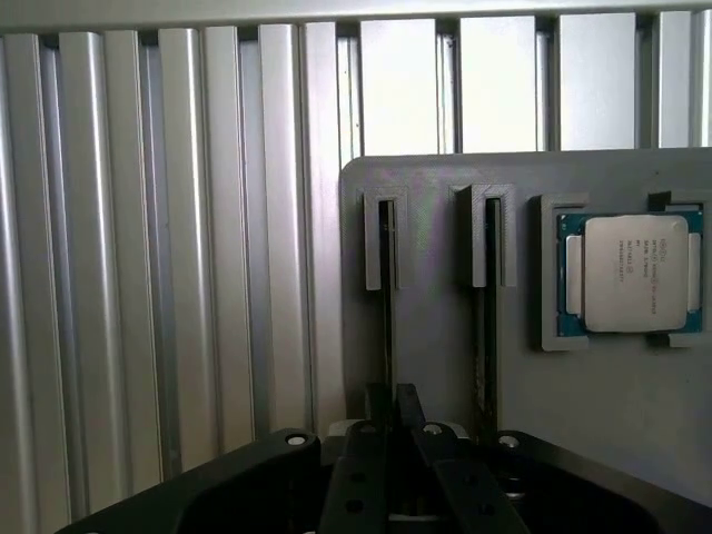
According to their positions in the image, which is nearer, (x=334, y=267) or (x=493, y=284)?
(x=493, y=284)

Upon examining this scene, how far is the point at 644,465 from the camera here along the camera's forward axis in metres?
0.174

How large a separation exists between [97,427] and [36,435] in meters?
0.027

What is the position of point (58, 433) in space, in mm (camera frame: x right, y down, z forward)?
(-125, 68, 182)

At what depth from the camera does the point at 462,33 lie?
173mm

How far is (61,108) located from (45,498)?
164 millimetres

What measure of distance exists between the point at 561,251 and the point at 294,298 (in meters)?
0.103

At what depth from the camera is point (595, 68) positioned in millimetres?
173

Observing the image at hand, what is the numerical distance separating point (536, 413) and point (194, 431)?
140 millimetres

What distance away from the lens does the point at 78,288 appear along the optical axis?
0.588 feet

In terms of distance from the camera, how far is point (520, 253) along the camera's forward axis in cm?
16.9

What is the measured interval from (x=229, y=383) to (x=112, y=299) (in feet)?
0.195

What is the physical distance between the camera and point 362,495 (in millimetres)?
79

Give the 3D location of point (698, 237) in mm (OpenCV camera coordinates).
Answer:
(124, -13, 157)

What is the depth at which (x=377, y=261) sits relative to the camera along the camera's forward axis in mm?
155

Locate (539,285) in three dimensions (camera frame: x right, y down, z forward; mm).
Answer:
(69, 5, 163)

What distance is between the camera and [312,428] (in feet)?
0.596

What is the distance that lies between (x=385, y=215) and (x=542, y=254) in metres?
0.059

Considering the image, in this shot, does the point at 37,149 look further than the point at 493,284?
Yes

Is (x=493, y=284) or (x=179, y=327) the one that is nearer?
(x=493, y=284)

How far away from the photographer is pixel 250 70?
17.8 centimetres
